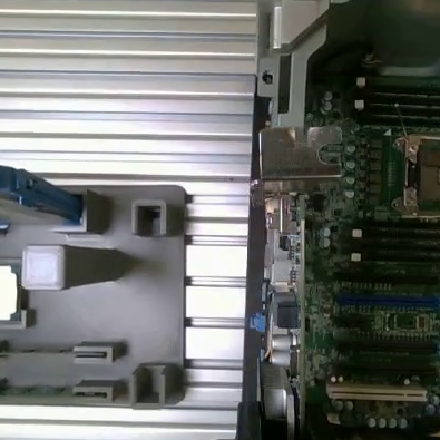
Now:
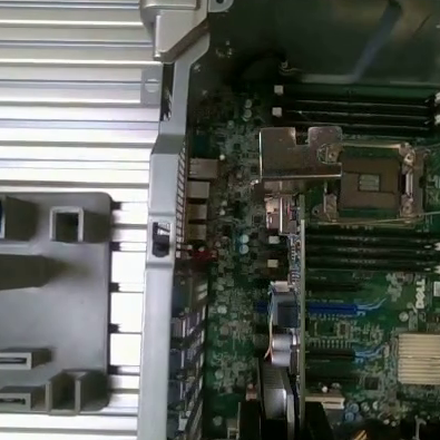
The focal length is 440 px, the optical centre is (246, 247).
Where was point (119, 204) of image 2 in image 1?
[192, 197]
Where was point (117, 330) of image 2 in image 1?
[191, 323]
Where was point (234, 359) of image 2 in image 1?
[314, 352]
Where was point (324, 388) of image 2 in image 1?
[406, 380]
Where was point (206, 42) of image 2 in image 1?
[323, 34]
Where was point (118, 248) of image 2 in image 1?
[191, 242]
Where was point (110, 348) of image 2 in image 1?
[186, 341]
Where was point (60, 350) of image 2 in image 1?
[136, 344]
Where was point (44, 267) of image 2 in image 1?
[120, 261]
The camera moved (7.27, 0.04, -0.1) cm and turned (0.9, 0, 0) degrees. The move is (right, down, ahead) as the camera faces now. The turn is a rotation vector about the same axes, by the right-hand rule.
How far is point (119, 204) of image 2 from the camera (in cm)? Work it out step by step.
Same point in image 1: (192, 197)
Lens distortion: small
Without the rotation = (192, 197) rotated by (-0.9, 0, 0) degrees = (192, 204)
Parallax in x = 192 − 119 = 73 px
Pixels from centre = 192 − 246 = -54 px
Depth = (focal length × move right − pixels from centre × move ahead) / parallax = (440 × 7.27 − (-54) × (-0.1)) / 73 = (3198.8 − 5.4) / 73 = 3193.4 / 73 = 43.7 cm
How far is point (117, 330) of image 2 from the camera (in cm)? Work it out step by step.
Same point in image 1: (191, 323)
Lens distortion: small
Without the rotation = (191, 323) rotated by (-0.9, 0, 0) degrees = (191, 330)
Parallax in x = 191 − 117 = 74 px
Pixels from centre = 191 − 246 = -55 px
Depth = (focal length × move right − pixels from centre × move ahead) / parallax = (440 × 7.27 − (-55) × (-0.1)) / 74 = (3198.8 − 5.5) / 74 = 3193.3 / 74 = 43.2 cm
